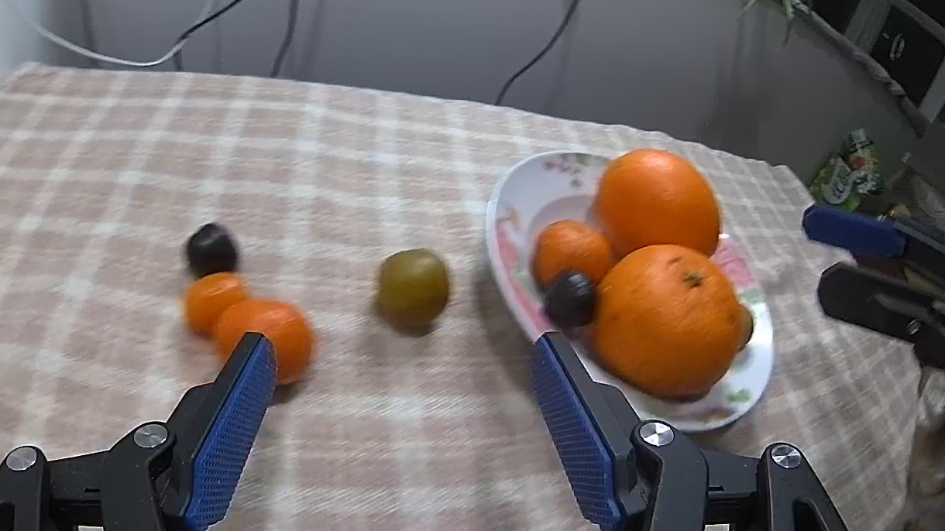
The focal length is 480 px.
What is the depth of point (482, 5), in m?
0.458
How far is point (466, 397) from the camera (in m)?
0.185
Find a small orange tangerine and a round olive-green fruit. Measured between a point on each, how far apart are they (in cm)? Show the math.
Small orange tangerine: at (276, 324), depth ≈ 16.0 cm
Round olive-green fruit: at (413, 291), depth ≈ 19.0 cm
Offset across the image ≈ 4.9 cm
Depth offset = 19.0 - 16.0 = 3.0 cm
Distance = √(offset across the image² + depth offset²) = √(4.9² + 3.0²) = 5.7 cm
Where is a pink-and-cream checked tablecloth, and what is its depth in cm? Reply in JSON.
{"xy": [335, 515], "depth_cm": 13.8}
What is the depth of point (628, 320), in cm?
17.4
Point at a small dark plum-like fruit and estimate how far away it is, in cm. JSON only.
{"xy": [211, 248], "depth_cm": 19.3}
